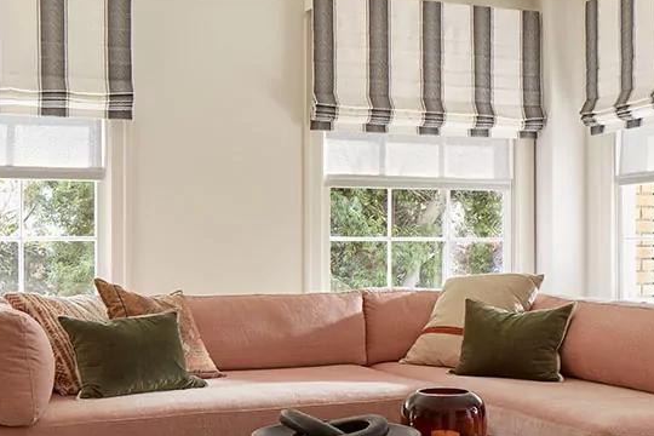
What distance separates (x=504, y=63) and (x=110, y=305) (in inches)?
114

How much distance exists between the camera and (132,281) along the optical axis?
532cm

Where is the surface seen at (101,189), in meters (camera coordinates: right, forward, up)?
(-1.15, 5.36, 0.14)

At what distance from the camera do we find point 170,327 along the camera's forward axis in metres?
4.09

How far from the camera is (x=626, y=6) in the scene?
5.59 m

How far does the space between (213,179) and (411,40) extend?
1.38 m

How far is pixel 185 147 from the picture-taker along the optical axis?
215 inches

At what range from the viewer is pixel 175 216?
542 centimetres

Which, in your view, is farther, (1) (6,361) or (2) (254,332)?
(2) (254,332)

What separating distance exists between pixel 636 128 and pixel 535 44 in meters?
0.82

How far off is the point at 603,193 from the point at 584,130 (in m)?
0.42

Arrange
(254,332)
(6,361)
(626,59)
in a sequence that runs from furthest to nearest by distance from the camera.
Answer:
(626,59), (254,332), (6,361)

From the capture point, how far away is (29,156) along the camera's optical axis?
207 inches

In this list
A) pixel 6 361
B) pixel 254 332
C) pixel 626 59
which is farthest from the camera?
pixel 626 59

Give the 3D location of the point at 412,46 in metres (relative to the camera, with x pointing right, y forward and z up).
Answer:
(0.48, 5.85, 0.96)

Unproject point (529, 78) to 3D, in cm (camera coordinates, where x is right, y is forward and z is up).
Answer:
(119, 609, 82)

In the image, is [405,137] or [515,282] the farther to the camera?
[405,137]

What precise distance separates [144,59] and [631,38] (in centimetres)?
257

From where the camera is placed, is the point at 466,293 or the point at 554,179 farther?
the point at 554,179

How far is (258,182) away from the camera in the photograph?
5.59 m

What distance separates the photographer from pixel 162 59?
5.43m

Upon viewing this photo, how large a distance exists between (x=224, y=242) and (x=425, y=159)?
1307 millimetres

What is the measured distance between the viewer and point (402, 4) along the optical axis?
5827mm
